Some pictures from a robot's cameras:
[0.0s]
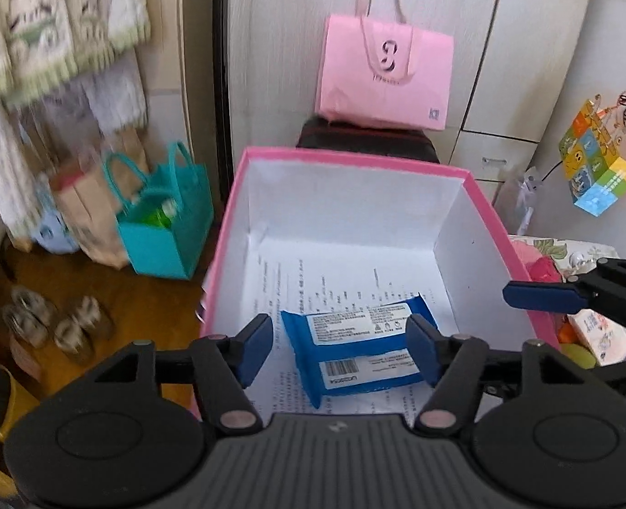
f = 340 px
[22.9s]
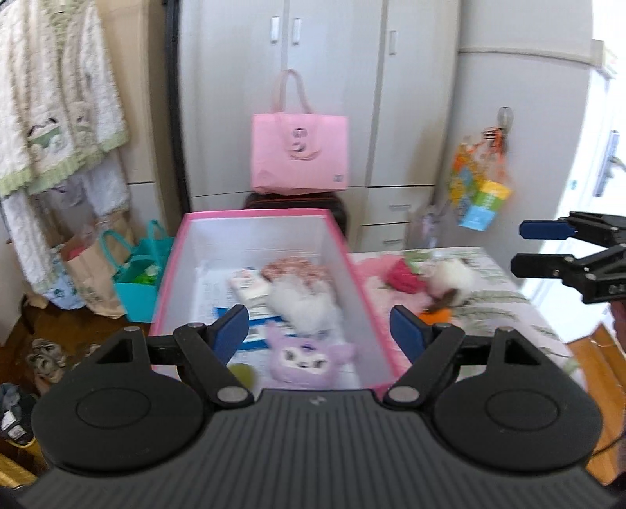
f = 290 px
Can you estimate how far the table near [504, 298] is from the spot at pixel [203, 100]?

98.6 cm

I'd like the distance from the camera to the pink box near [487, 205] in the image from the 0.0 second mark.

24.8 cm

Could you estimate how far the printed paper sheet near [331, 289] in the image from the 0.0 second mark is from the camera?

30.8 cm

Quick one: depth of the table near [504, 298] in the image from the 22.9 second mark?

43.8 cm

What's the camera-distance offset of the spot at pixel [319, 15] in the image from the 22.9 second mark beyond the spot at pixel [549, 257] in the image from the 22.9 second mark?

59.9 cm

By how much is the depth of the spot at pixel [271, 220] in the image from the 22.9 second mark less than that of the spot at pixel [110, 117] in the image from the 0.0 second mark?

41.1 cm

